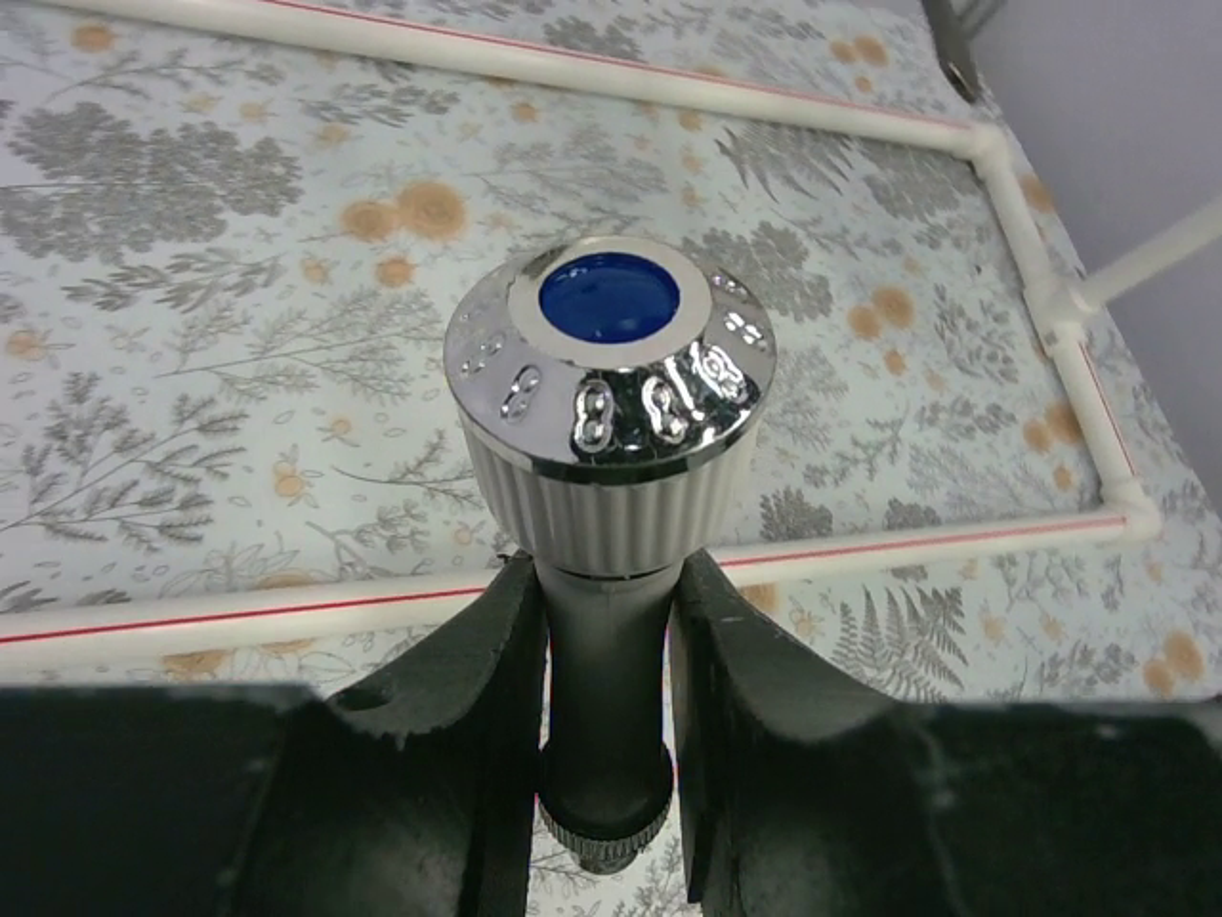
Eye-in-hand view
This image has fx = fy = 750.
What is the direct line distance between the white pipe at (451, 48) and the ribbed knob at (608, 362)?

53.2 centimetres.

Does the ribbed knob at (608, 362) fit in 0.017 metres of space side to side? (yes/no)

No.

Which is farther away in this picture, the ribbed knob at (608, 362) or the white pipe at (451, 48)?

The white pipe.

